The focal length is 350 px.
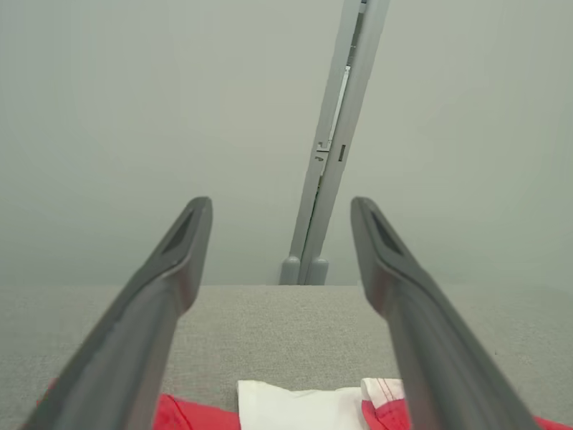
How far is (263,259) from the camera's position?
77.1 cm

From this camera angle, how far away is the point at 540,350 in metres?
0.442

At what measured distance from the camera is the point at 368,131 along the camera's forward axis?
69.4 cm

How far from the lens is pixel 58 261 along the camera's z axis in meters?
0.650

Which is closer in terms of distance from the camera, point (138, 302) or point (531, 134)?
point (138, 302)

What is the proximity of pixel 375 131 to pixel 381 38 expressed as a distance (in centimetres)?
17.2

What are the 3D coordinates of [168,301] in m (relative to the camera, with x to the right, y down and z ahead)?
(-0.025, 0.019, 0.076)

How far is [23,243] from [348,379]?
0.617 metres

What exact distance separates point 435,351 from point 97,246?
0.709 meters

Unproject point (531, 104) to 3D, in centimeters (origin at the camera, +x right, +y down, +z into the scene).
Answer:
(52.7, -23.7, 75.8)

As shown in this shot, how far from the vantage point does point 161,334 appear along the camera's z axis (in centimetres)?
7.2

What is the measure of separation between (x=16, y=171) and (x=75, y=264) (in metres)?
0.205

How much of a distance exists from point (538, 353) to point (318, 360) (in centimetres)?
28.1

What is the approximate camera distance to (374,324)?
428 millimetres

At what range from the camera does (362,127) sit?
27.11 inches

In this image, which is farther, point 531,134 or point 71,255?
point 531,134

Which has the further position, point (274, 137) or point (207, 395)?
point (274, 137)

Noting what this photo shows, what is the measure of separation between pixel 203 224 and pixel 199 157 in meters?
0.566

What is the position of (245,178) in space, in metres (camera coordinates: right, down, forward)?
(-0.080, -0.071, 0.676)

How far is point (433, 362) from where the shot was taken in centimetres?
6.5

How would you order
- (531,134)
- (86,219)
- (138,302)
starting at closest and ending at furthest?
(138,302), (86,219), (531,134)

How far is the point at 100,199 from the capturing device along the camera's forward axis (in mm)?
620

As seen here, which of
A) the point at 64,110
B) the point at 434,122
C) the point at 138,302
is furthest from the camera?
the point at 434,122
